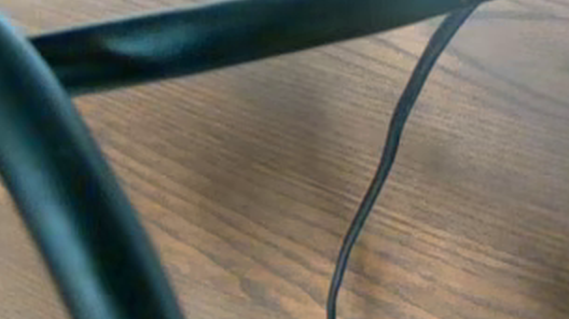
**Question:** Camera distance of point (418, 213)?
**Answer:** 15.5 inches.

**Question:** is point (333, 286) further away than 30 inches from cam
Answer yes or no.
**Answer:** No.

**Question:** How far off is point (504, 193) from point (366, 101)?
**Answer:** 4.5 inches.

**Question:** What is the Euclidean distance between point (278, 97) and point (527, 12)?
**Answer:** 7.8 inches.

**Question:** Which is at a greater distance from the camera, point (527, 12) or point (504, 193)?
**Answer:** Point (527, 12).

**Question:** Estimate the distance between the camera and point (278, 97).
**Answer:** 17.6 inches.

**Question:** Looking at this photo, what's the depth of point (506, 144)?
**Answer:** 16.3 inches.

